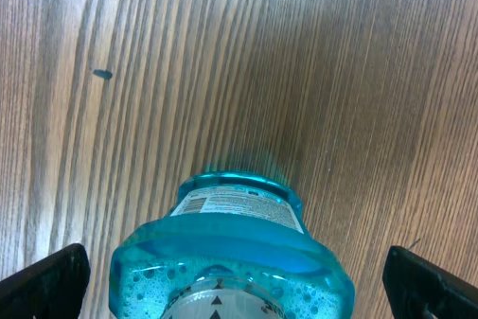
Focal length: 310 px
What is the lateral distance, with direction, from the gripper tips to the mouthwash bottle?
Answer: Something like 3 mm left.
